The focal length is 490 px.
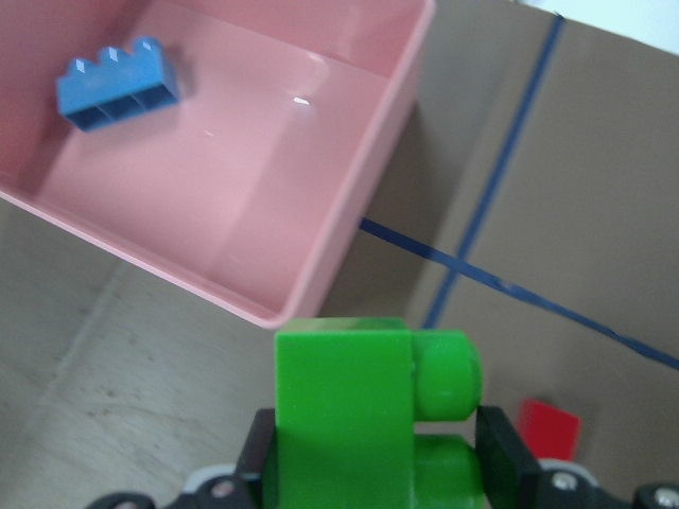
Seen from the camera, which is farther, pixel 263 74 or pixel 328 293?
pixel 263 74

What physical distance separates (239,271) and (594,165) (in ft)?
0.946

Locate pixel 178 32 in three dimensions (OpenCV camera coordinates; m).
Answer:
(-0.148, -0.205, 0.449)

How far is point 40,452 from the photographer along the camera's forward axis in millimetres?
385

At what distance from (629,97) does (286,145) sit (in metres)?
0.275

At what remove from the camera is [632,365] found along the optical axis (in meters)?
0.345

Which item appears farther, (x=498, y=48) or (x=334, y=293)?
(x=498, y=48)

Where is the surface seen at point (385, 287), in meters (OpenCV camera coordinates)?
(0.034, 0.024, 0.379)

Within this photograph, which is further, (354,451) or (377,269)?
(377,269)

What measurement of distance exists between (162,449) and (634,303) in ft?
1.197

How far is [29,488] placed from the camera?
380mm

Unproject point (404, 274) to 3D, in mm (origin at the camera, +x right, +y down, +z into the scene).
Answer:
(49, 14, 379)

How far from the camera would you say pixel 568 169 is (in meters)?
0.379

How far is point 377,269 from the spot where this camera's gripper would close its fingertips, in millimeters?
228

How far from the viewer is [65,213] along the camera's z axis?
428mm

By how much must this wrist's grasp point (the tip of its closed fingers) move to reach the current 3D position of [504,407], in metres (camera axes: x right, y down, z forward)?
(0.104, 0.050, 0.189)

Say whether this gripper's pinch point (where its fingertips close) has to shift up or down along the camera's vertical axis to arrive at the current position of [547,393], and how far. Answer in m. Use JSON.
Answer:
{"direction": "down", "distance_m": 0.040}

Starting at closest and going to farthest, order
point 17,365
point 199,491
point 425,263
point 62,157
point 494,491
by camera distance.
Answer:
point 199,491 → point 494,491 → point 425,263 → point 17,365 → point 62,157

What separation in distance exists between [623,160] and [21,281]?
50.1 cm

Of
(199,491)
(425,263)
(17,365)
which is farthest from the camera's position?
(17,365)

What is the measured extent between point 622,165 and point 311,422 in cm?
34.5

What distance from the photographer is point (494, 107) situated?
1.306 ft

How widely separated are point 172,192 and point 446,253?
0.233 meters

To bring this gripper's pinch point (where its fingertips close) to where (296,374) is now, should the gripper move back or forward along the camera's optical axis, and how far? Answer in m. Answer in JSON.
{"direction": "back", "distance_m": 0.023}

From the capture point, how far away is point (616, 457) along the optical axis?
0.333m

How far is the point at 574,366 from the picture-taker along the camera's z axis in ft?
1.147

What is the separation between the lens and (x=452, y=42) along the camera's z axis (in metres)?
0.414
